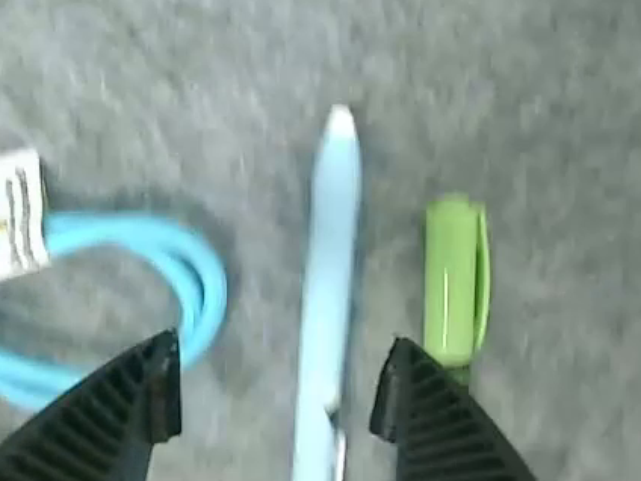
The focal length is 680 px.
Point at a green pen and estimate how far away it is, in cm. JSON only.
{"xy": [454, 279], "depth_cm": 16.5}
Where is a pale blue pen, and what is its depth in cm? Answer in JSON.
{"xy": [324, 309], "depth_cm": 17.5}
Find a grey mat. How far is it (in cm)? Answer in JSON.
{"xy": [197, 9], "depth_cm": 15.9}
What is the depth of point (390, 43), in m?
0.16
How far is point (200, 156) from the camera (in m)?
0.17
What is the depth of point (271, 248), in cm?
17.3
